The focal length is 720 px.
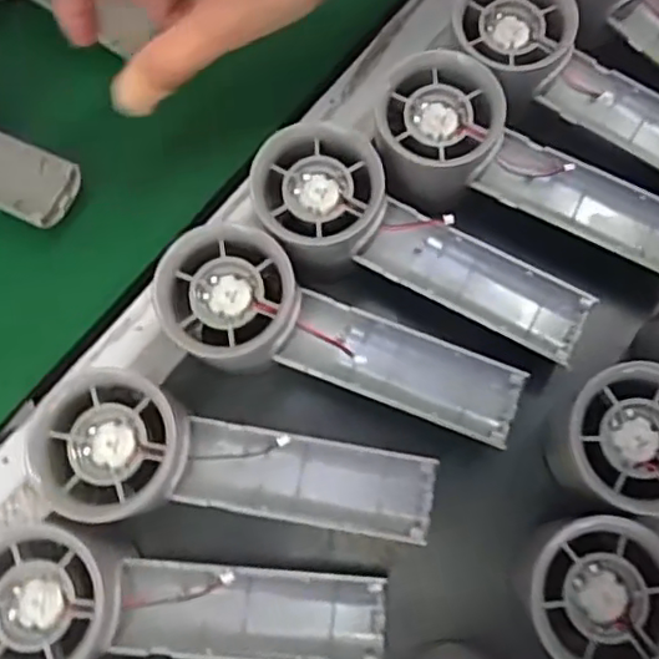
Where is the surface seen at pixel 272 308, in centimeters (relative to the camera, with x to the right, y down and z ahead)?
(-2.4, -0.9, 30.1)

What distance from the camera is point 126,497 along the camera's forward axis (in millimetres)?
287

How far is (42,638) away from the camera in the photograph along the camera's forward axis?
0.280m

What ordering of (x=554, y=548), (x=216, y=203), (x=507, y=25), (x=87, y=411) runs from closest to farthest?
(x=554, y=548) < (x=87, y=411) < (x=507, y=25) < (x=216, y=203)

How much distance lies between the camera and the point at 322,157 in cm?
31.4

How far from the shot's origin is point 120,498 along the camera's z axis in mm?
287

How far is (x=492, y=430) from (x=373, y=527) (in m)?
0.064

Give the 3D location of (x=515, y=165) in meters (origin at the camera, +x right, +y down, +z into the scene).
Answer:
(0.088, -0.078, 0.331)

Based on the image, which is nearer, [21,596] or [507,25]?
[21,596]

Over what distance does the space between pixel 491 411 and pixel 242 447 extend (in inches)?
4.28

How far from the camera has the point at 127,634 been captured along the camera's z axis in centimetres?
29.3

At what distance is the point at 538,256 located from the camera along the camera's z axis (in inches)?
13.36

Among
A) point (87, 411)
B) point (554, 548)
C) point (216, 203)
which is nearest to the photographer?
point (554, 548)

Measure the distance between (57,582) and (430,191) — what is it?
22.7 cm

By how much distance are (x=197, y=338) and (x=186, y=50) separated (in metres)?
0.114

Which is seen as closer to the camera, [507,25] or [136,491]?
[136,491]

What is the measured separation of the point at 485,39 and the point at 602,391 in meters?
0.171

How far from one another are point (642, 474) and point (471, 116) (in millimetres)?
168

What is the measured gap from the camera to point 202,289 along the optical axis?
30.7 centimetres

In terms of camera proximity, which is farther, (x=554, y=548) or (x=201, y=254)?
(x=201, y=254)

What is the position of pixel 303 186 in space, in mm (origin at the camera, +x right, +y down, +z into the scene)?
(-12, -64, 316)

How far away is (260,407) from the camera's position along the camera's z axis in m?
0.340

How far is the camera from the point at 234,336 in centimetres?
30.0
